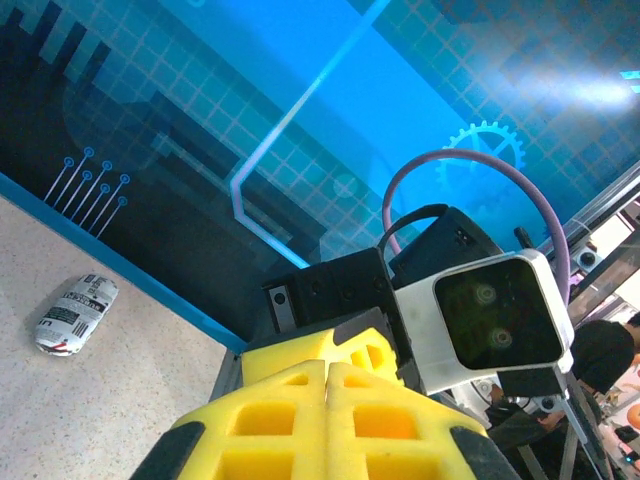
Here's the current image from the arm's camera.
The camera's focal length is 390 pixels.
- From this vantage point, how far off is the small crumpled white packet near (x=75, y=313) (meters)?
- about 0.527 meters
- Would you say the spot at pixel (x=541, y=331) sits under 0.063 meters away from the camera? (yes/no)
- no
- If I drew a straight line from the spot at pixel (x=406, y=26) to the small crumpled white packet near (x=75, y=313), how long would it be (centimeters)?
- about 64.2 centimeters
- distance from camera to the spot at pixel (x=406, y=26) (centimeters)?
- about 60.0 centimeters
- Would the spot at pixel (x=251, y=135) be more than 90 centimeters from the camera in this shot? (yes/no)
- no
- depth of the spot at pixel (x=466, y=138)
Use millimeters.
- about 664 millimeters
